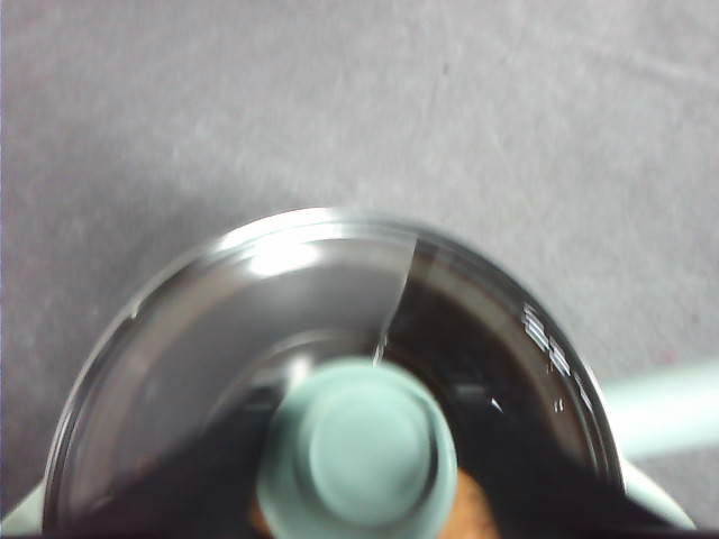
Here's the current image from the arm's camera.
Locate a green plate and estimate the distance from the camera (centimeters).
Not in this picture.
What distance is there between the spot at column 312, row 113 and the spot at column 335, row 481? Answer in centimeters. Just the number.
31.1
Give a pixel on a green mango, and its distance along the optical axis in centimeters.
Not in frame.
